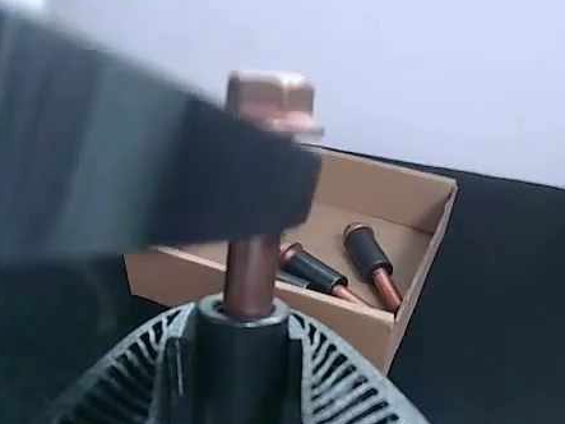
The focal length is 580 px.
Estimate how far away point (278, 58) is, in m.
0.495
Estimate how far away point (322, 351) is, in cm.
11.5
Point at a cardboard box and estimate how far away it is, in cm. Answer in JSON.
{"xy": [403, 202], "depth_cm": 39.2}
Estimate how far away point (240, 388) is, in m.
0.119
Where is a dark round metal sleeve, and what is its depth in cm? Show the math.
Pixel: (241, 355)
Edges: (193, 388), (285, 393)
Span in pixels = √((285 − 193)² + (393 − 388)²) = 92 px
True span ≈ 1.9 cm
Depth = focal length × true span ÷ span in pixels = 580 × 1.9 ÷ 92 = 12.0 cm
